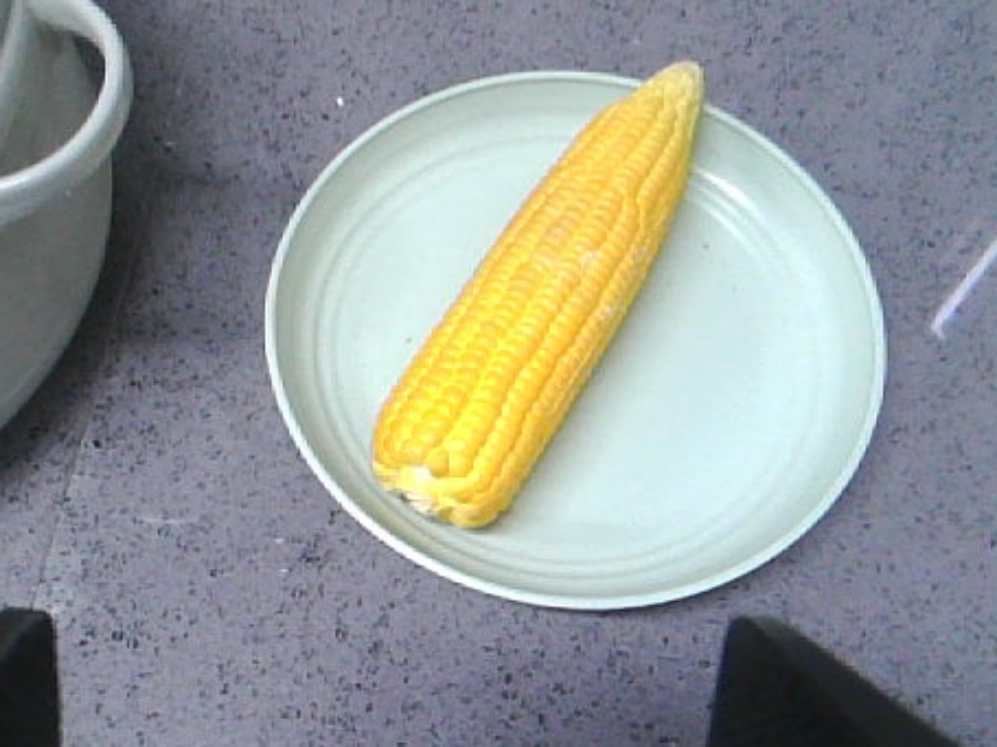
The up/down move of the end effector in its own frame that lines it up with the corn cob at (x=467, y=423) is 1.6 inches down.
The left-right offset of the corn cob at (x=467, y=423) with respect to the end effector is 0.9 inches right.
